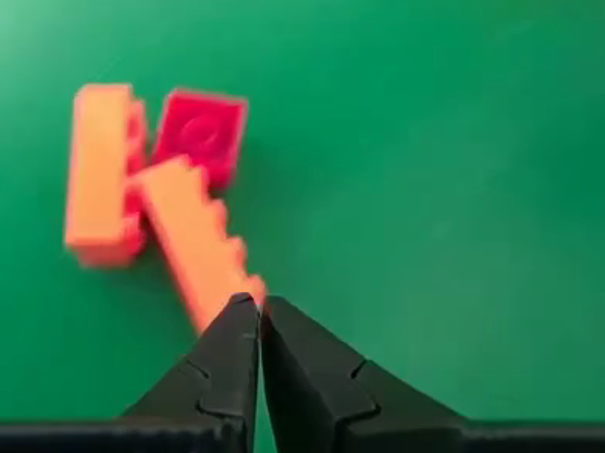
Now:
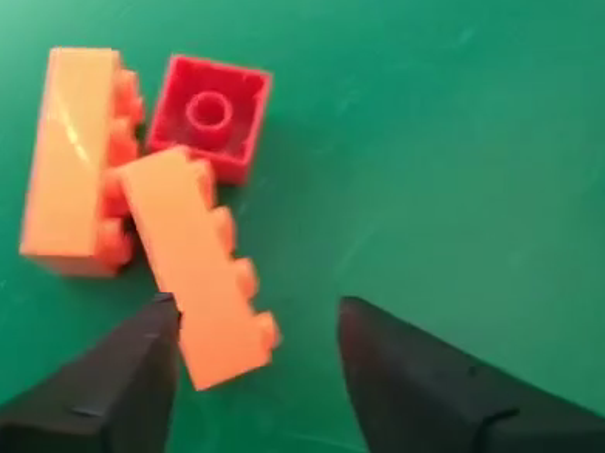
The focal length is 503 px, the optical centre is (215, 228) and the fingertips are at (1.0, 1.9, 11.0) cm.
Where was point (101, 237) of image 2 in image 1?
[124, 230]
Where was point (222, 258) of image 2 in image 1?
[219, 239]
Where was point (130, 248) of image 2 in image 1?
[144, 239]
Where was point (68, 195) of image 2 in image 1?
[98, 197]
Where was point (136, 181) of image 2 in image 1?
[152, 183]
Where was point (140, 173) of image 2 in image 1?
[155, 176]
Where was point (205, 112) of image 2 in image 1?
[196, 132]
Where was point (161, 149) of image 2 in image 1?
[168, 157]
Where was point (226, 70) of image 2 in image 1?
[212, 101]
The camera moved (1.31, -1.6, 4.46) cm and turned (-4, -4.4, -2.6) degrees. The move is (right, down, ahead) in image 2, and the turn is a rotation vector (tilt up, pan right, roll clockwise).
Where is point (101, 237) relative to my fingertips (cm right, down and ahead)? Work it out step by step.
Match in image 1: (124, 230)
Lens distortion: small
With the camera's turn undone = (124, 230) rotated by (4, 4.4, 2.6) degrees = (164, 192)
Parallax in x = 164 − 101 = 63 px
Pixels from centre = 164 − 215 = -51 px
Depth = (focal length × move right − pixels from centre × move ahead) ÷ parallax = (503 × 1.31 − (-51) × 4.46) ÷ 63 = (658.93 − (-227.46)) ÷ 63 = 886.39 ÷ 63 = 14.1 cm
Right of the camera = (x − centre x) × depth ÷ focal length = (101 − 215) × 14.1 ÷ 503 = -3.2 cm
Down from the camera = (y − centre y) × depth ÷ focal length = (237 − 228) × 14.1 ÷ 503 = 0.3 cm
Offset = (right, down, depth) − fingertips = (-3.2, 0.3, 14.1) − (1.0, 1.9, 11.0) = (-4.2, -1.6, 3.1) cm
Between the fingers? no
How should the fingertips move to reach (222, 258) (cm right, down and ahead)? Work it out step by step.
Match in image 1: (219, 239)
Lens distortion: small
With the camera's turn undone = (219, 239) rotated by (4, 4.4, 2.6) degrees = (258, 205)
Parallax in y = 205 − 258 = -53 px
Pixels from centre = 205 − 228 = -23 px
Depth = (focal length × move down − pixels from centre × move ahead) ÷ parallax = (503 × (-1.6) − (-23) × 4.46) ÷ (-53) = (-804.8 − (-102.58)) ÷ (-53) = -702.22 ÷ (-53) = 13.2 cm
Right of the camera = (x − centre x) × depth ÷ focal length = (222 − 215) × 13.2 ÷ 503 = 0.2 cm
Down from the camera = (y − centre y) × depth ÷ focal length = (258 − 228) × 13.2 ÷ 503 = 0.8 cm
Offset = (right, down, depth) − fingertips = (0.2, 0.8, 13.2) − (1.0, 1.9, 11.0) = (-0.8, -1.1, 2.2) cm
Between the fingers? no
